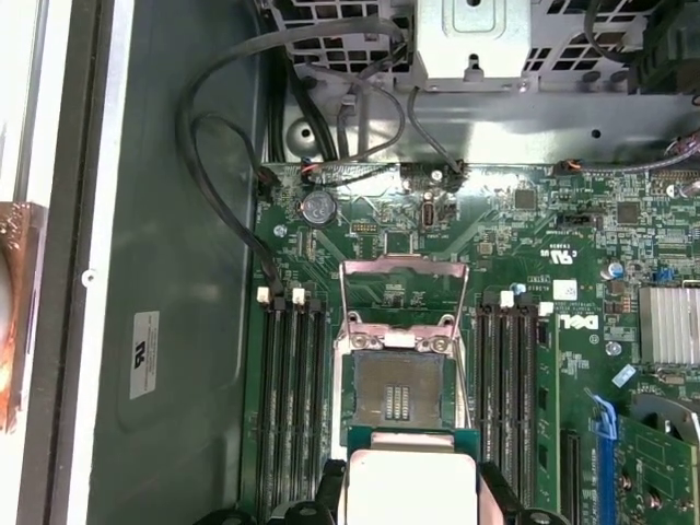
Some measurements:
Query: How far into the scene is the chip located at (410, 486), counting from the camera?
[A] 14.6 cm
[B] 20.5 cm
[C] 7.4 cm
[D] 10.4 cm
Result: A
Query: How far into the scene is the surface at (217, 286), counting from the camera?
[A] 34.6 cm
[B] 53.9 cm
[C] 22.2 cm
[D] 84.2 cm
Result: C
Query: How far into the scene is the surface at (165, 279), counting from the camera?
[A] 11.9 cm
[B] 16.9 cm
Result: B
Query: How far into the scene is the surface at (317, 74), counting from the camera?
[A] 28.5 cm
[B] 13.2 cm
Result: A
Query: How far into the scene is the surface at (38, 114), counting from the camera?
[A] 32.0 cm
[B] 14.6 cm
Result: A
Query: How far into the scene is the surface at (524, 312), counting from the camera?
[A] 23.8 cm
[B] 36.5 cm
[C] 55.8 cm
Result: A
Query: From the camera, how far is the surface at (237, 128)?
[A] 21.4 cm
[B] 41.3 cm
Result: A
